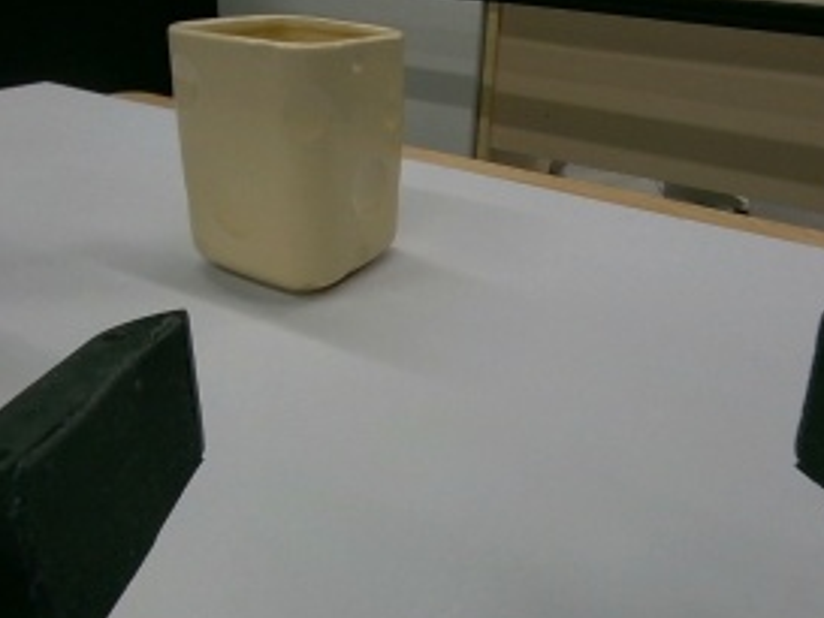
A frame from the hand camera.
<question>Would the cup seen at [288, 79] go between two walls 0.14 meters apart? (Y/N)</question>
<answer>Y</answer>
